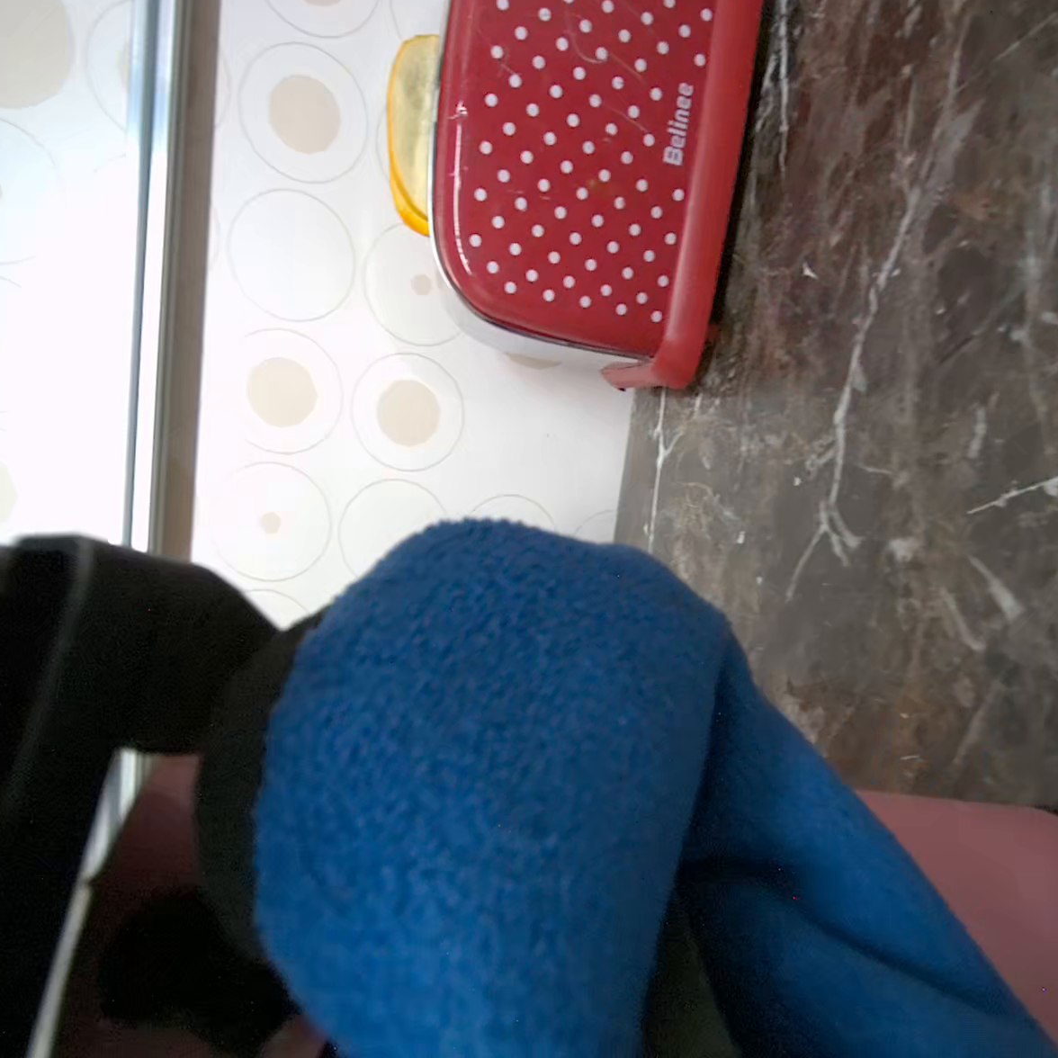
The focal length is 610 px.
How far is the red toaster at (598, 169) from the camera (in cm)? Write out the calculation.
Actual size ≈ 18.2 cm
Edge pixels: (434, 146), (733, 188)
Size in the image = sqrt((733 - 434)^2 + (188 - 146)^2) = 302 px
Depth = focal length * actual size / size in the image = 610 * 18.2 / 302 = 36.8 cm
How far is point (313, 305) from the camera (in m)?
0.549
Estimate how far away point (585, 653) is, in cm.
6.4
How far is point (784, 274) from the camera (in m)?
0.334
